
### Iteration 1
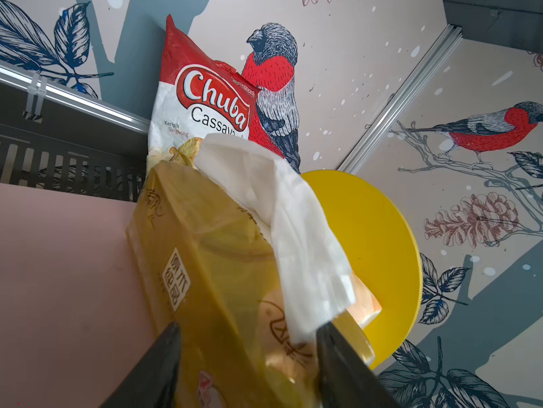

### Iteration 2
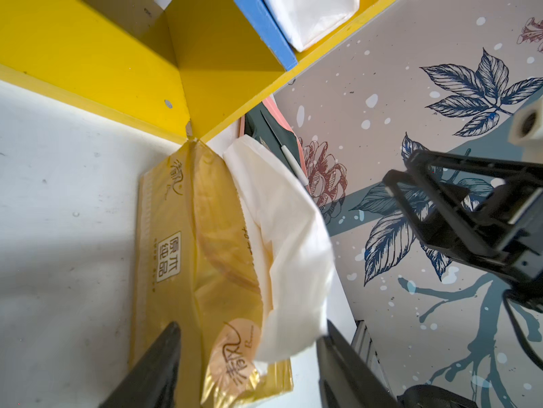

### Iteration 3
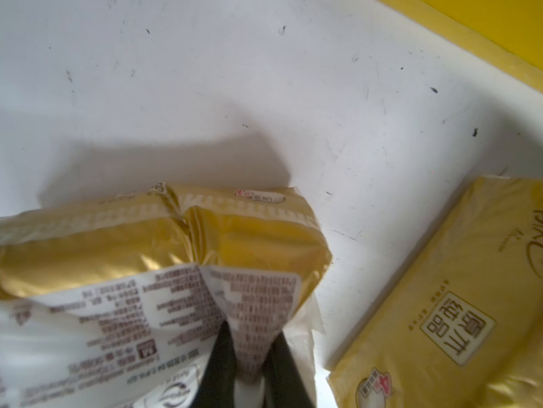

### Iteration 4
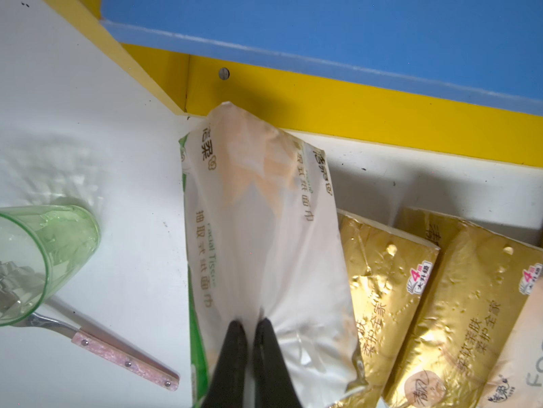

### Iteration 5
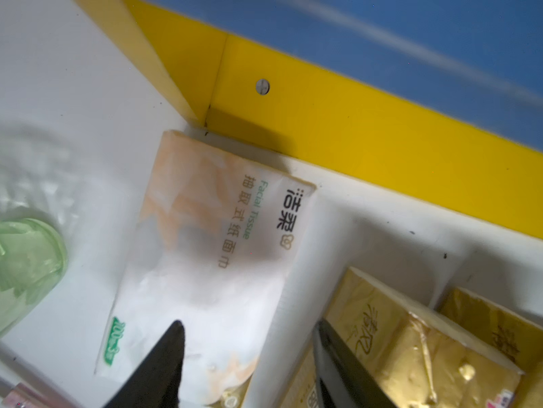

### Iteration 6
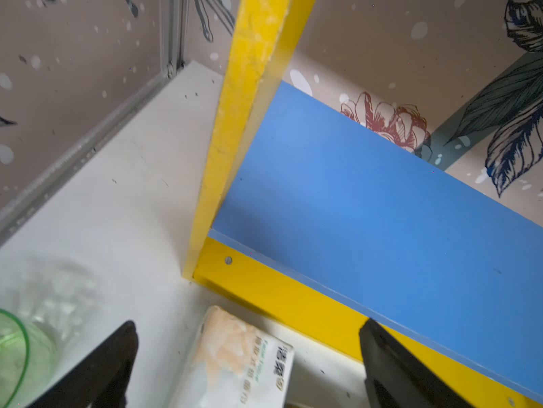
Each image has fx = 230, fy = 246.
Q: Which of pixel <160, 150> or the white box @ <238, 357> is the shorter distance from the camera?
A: The white box @ <238, 357>.
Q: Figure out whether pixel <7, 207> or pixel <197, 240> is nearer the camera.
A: Pixel <197, 240>.
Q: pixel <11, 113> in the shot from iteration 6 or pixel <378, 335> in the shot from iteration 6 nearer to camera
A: Pixel <378, 335> in the shot from iteration 6.
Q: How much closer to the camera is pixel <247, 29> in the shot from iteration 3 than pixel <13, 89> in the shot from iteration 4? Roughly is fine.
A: 7 cm.
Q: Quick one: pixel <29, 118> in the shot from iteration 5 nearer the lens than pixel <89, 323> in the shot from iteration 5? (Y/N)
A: Y.
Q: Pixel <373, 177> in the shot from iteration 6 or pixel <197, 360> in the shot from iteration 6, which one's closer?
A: Pixel <197, 360> in the shot from iteration 6.
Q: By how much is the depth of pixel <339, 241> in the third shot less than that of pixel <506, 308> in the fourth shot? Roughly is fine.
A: 6 cm.
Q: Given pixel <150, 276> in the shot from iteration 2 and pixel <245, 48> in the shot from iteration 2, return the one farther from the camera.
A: Pixel <245, 48> in the shot from iteration 2.
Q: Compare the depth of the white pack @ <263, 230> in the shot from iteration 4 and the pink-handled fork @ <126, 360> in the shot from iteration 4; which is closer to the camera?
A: The white pack.
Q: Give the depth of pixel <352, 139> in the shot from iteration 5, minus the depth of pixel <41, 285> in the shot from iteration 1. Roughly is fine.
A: 5 cm.
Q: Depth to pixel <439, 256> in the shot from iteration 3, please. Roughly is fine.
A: 14 cm.
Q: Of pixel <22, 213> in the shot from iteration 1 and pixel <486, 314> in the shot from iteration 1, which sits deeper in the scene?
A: Pixel <486, 314> in the shot from iteration 1.
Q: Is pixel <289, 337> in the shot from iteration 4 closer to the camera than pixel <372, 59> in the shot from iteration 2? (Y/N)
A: Y.
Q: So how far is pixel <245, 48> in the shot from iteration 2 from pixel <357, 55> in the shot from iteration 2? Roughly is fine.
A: 58 cm.
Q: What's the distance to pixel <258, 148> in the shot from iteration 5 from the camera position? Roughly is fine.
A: 17 cm.
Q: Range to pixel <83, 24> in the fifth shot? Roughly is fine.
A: 14 cm.
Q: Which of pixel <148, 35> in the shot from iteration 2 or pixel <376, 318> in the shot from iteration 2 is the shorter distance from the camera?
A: Pixel <148, 35> in the shot from iteration 2.
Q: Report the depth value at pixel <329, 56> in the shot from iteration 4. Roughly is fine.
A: 8 cm.
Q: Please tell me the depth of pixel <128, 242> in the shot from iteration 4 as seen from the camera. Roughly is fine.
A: 22 cm.
